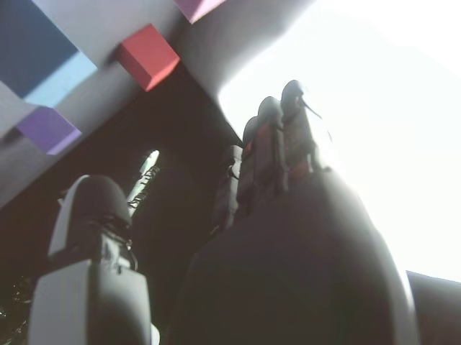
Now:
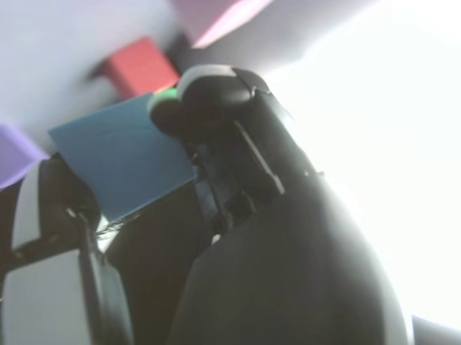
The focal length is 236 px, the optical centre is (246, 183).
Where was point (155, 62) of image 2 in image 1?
[159, 45]
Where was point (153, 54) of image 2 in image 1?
[156, 38]
